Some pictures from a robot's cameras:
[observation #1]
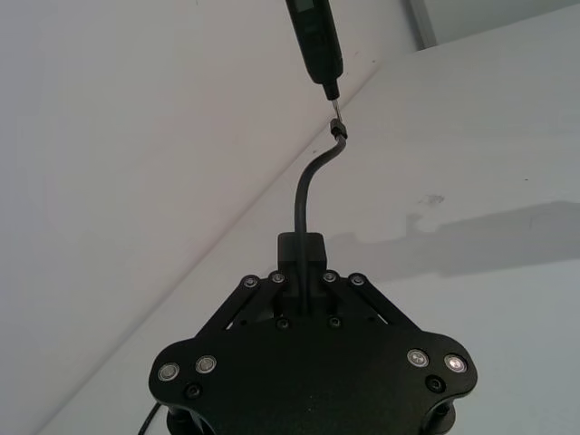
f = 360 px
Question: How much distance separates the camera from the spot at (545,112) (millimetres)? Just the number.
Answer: 395

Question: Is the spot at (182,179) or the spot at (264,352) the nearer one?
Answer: spot at (264,352)

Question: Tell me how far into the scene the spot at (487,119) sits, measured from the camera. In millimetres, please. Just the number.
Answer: 441

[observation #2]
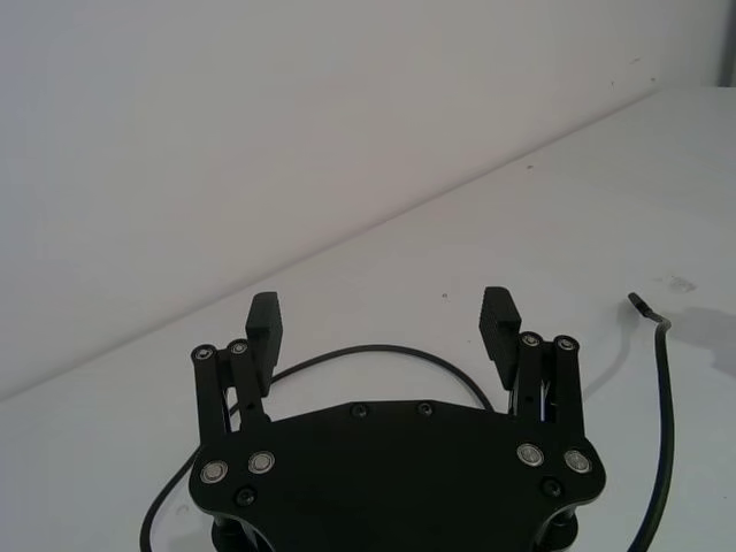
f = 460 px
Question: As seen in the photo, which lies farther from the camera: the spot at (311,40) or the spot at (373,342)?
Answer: spot at (311,40)

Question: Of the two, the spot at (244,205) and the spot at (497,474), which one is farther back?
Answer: spot at (244,205)

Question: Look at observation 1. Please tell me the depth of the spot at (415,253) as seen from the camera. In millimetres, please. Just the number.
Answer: 335

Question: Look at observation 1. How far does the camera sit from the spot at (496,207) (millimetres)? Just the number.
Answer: 327

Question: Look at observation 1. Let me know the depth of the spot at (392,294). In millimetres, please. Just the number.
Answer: 313

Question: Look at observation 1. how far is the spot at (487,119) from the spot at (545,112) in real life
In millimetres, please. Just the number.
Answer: 61

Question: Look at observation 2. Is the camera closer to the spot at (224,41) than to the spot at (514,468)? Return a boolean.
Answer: false

